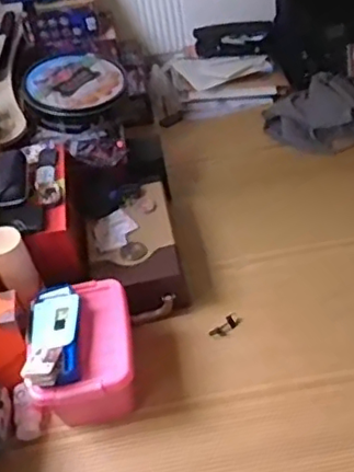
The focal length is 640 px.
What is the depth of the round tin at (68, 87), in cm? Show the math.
Edge pixels: (21, 89), (126, 89)
Physical span ≈ 26.5 cm
Span in pixels = 126 - 21 = 105 px
Distance = focal length × physical span / span in pixels = 640 × 26.5 / 105 = 161.5 cm
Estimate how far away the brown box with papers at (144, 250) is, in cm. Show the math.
Edge pixels: (146, 183), (176, 309)
Physical span ≈ 29.4 cm
Span in pixels = √((176 - 146)² + (309 - 183)²) = 130 px
Distance = focal length × physical span / span in pixels = 640 × 29.4 / 130 = 144.7 cm
